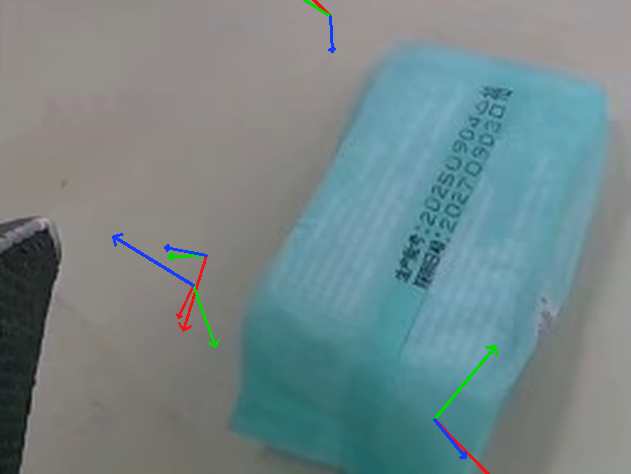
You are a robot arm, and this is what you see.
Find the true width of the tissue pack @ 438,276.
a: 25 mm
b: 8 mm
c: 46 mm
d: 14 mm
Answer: c
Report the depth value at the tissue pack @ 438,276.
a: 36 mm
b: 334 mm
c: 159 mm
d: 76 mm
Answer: c
